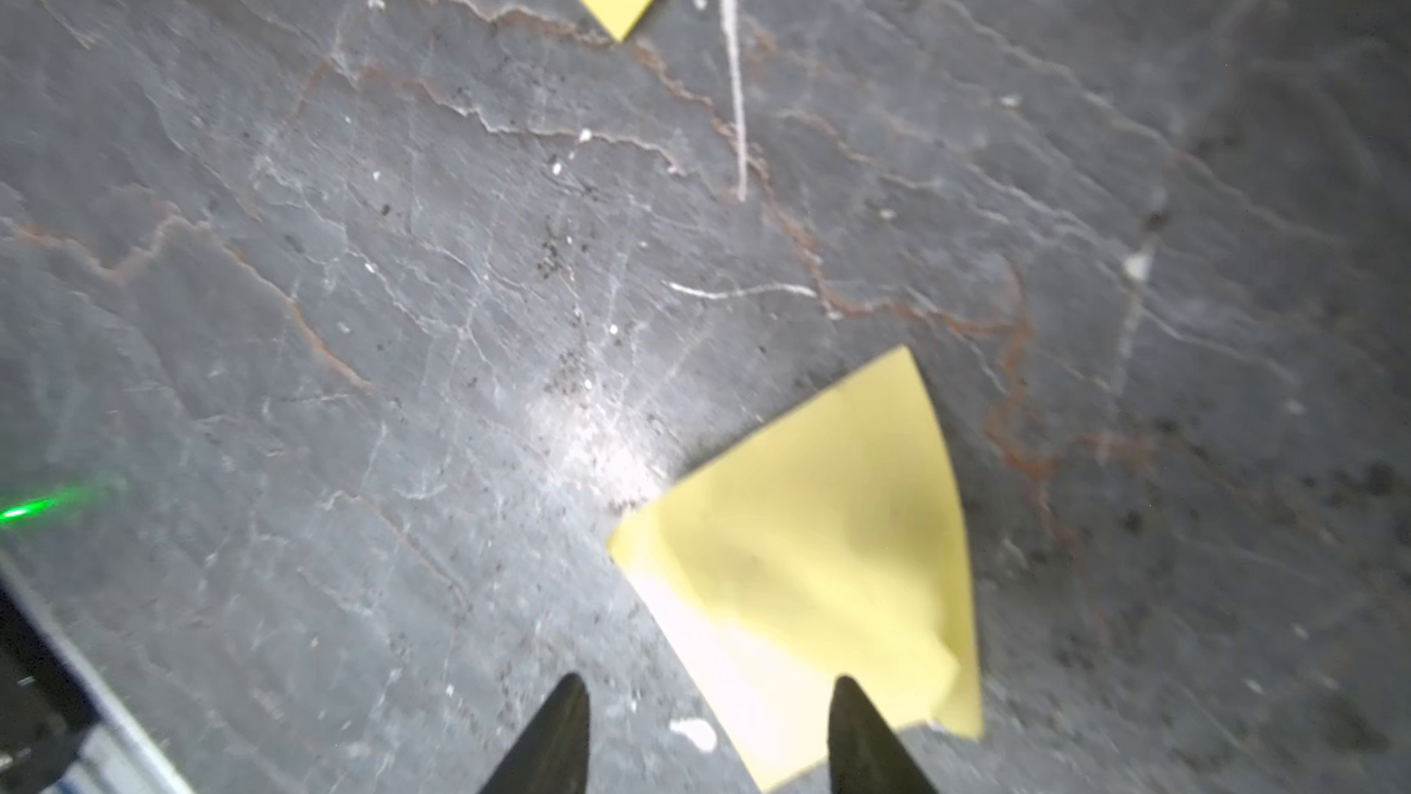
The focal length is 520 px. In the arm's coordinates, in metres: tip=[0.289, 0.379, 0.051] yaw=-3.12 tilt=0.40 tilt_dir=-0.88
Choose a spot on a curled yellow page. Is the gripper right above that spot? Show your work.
Curled yellow page: pixel (795, 564)
Where the gripper would land: (749, 610)
Offset right in the image ≈ 0.010 m
Offset up in the image ≈ 0.013 m
Image right, in the arm's axes = (cos(yaw), sin(yaw)) = (cos(-3.12), sin(-3.12)) = (-1.000, -0.022)
Image up, in the arm's axes = (-sin(yaw), cos(yaw)) = (0.022, -1.000)
Move = offset right × image right + offset up × image up = 0.010 × (-1.000, -0.022) + 0.013 × (0.022, -1.000) = (-0.010, -0.013) m
Target = tip + move = (0.289, 0.379) + (-0.010, -0.013) = (0.279, 0.366) m
Distance to move = √((-0.010)² + (-0.013)²) = 0.016 m
Lined up (within 0.02 m)? 0.016 < 0.02, so yes
